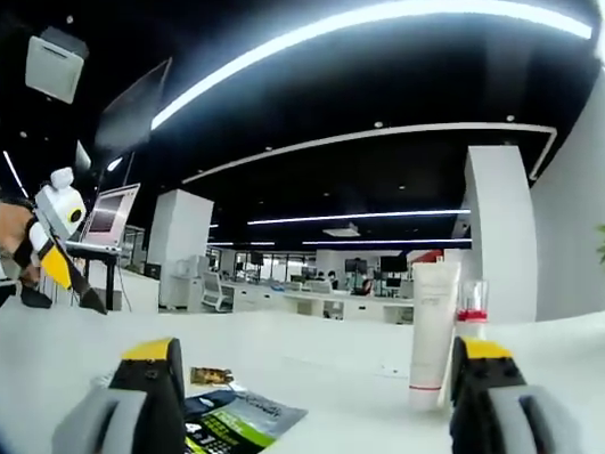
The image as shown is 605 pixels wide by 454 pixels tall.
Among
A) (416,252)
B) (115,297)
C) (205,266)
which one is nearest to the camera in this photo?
(115,297)

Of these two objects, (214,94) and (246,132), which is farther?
(246,132)

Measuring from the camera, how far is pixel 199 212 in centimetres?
484.3

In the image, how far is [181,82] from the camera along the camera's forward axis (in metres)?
2.08

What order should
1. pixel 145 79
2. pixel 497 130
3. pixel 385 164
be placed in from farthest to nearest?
1. pixel 385 164
2. pixel 497 130
3. pixel 145 79

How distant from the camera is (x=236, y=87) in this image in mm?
2265

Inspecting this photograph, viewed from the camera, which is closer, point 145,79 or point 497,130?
point 145,79

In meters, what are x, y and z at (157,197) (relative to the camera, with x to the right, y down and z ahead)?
(-3.450, -0.723, 4.948)

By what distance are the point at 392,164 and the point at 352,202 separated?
1.45 meters

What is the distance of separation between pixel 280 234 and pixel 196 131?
293.0 centimetres

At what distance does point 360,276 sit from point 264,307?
258.2 centimetres

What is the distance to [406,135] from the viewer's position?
101.91 inches

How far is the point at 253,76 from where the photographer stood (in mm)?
2119

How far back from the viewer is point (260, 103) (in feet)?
8.14

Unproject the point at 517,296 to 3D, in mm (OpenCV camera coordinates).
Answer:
(2305, 715, 1716)

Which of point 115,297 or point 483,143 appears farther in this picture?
point 483,143

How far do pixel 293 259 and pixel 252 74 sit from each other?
373.6cm

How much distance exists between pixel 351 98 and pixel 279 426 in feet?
8.72

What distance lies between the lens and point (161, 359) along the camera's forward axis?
7.6cm

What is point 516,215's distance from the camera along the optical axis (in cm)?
188.9

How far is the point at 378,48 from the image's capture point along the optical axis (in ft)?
5.27

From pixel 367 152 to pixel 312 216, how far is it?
2230 millimetres

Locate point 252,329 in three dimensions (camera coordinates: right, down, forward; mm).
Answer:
(-159, 314, 686)
